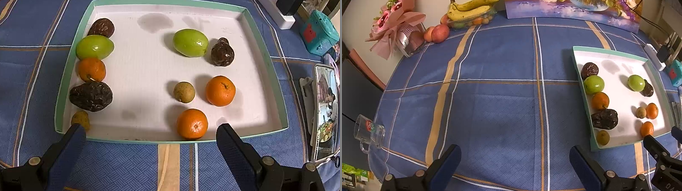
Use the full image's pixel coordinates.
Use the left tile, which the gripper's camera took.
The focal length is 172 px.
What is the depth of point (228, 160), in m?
0.09
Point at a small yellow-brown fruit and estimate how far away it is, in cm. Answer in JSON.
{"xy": [81, 119], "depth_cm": 18.3}
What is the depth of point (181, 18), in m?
0.29
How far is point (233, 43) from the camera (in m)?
0.26
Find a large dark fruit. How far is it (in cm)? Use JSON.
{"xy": [91, 95], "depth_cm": 18.4}
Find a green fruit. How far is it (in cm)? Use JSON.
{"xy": [94, 47], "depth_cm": 21.8}
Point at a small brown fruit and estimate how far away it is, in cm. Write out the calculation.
Location: (183, 92)
Edges: (180, 102), (188, 81)
Span in pixels = √((188 - 180)² + (102 - 81)²) = 22 px
True span ≈ 2.6 cm
Distance = focal length × true span / span in pixels = 172 × 2.6 / 22 = 20.3 cm
